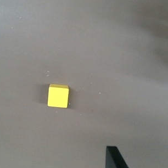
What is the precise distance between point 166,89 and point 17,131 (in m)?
0.429

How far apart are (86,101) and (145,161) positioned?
0.800 feet

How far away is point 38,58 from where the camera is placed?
1.839 feet

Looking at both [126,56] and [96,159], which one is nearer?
[126,56]

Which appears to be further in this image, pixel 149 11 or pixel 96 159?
pixel 96 159

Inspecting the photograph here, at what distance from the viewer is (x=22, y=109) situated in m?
0.581

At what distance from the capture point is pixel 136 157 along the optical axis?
63.1 cm

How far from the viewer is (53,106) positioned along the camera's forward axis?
1.756 ft

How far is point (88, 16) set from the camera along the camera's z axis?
1.815 feet

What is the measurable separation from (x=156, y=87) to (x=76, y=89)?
21.8cm

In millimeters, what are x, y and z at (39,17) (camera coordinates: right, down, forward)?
(-116, -174, 543)

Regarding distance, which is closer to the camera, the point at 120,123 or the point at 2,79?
the point at 2,79

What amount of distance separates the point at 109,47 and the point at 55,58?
145 millimetres

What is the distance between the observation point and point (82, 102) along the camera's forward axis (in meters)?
0.592

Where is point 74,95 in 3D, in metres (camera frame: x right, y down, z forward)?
(-0.027, 0.032, 0.586)

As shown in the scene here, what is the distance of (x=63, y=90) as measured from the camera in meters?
0.531

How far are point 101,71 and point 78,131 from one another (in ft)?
0.596

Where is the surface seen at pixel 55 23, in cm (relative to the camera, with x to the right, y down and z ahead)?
(-7.5, -15.9, 54.9)

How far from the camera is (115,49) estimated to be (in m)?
0.574

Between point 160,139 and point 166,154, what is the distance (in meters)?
0.048

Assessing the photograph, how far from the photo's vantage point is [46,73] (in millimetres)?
569
